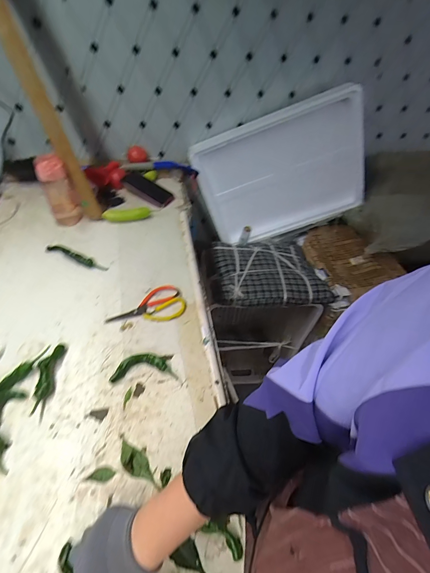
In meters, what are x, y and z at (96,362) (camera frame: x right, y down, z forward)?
(-0.232, 0.149, 0.587)

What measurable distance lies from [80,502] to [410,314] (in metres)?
0.496

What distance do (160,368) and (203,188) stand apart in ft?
2.925

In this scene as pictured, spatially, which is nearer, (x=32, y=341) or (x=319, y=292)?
(x=32, y=341)

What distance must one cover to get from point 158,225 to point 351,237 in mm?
819

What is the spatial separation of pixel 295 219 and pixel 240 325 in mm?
615

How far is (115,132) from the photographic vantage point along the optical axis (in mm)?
1104

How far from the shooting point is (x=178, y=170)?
1112 mm

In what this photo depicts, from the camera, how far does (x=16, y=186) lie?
1.025 meters

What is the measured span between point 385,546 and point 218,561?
358 millimetres

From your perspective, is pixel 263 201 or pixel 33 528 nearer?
pixel 33 528

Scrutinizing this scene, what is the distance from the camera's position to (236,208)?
4.335 feet

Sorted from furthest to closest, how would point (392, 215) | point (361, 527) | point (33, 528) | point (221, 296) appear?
point (392, 215) > point (221, 296) > point (33, 528) > point (361, 527)

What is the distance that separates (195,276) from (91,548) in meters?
0.521

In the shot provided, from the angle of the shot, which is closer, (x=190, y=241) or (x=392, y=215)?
(x=190, y=241)

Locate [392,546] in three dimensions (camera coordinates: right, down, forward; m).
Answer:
(0.085, 0.125, 0.144)

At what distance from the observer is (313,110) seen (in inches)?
45.64

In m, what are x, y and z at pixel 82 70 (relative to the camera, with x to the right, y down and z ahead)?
(-0.431, -0.703, 0.975)

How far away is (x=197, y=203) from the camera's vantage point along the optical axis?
1.339m

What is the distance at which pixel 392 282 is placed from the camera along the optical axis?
25.5cm

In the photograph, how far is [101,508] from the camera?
1.409 feet

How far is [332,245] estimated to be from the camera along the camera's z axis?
4.164 feet

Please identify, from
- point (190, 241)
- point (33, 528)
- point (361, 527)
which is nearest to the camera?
point (361, 527)
